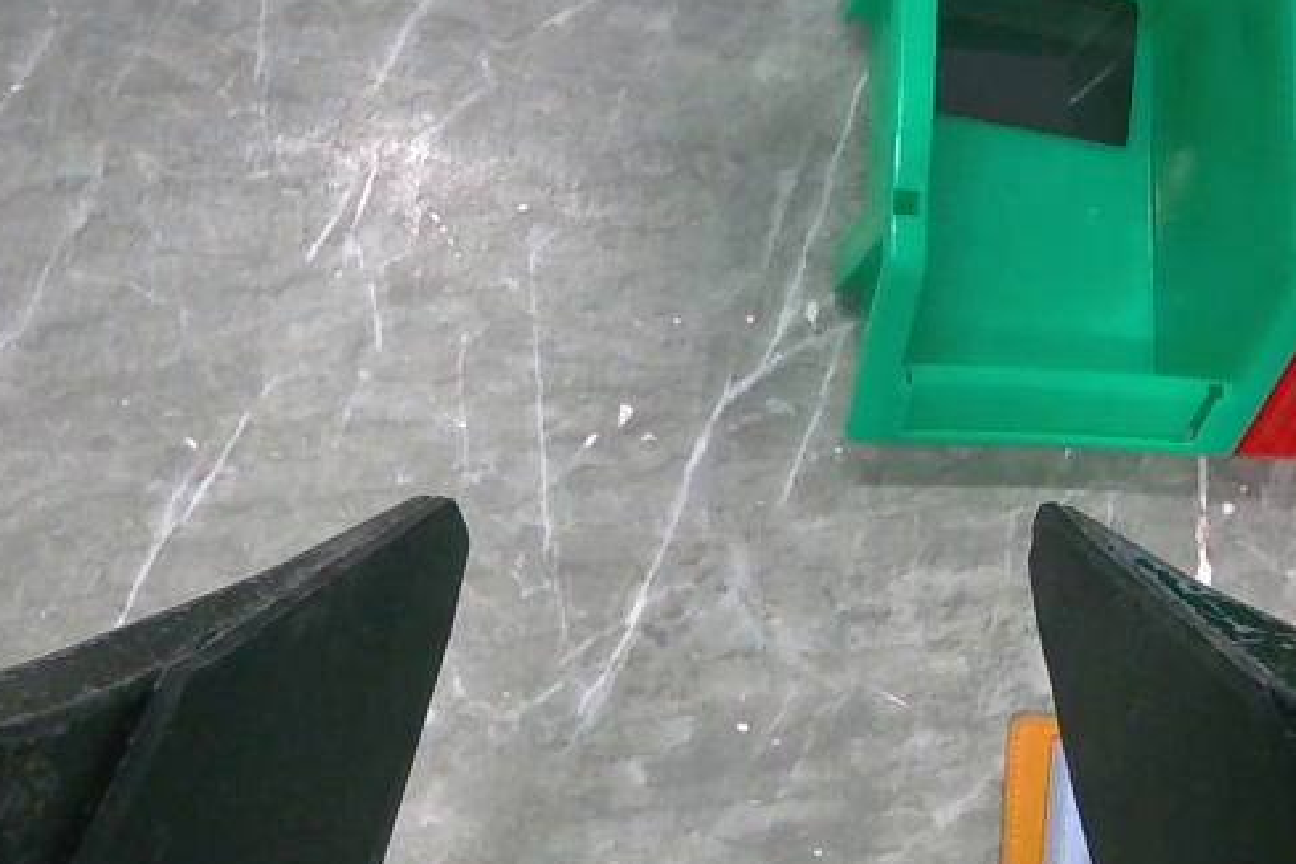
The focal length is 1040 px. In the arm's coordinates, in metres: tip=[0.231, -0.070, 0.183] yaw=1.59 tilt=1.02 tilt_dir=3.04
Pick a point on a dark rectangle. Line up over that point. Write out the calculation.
Dark rectangle: pixel (1032, 51)
Where the gripper would land: (700, 540)
Offset right in the picture: about 0.110 m
Offset up in the picture: about 0.163 m
Picture right, in the arm's axes = (cos(yaw), sin(yaw)) = (cos(1.59), sin(1.59)) = (-0.019, 1.000)
Picture up, in the arm's axes = (-sin(yaw), cos(yaw)) = (-1.000, -0.019)
Move = offset right * picture right + offset up * picture up = 0.110 * (-0.019, 1.000) + 0.163 * (-1.000, -0.019) = (-0.165, 0.107) m
Goal = tip + move = (0.231, -0.070) + (-0.165, 0.107) = (0.066, 0.037) m
Length of the move = sqrt((-0.165)^2 + 0.107^2) = 0.197 m
Already lined up (within 0.02 m)? 0.197 >= 0.02, so no
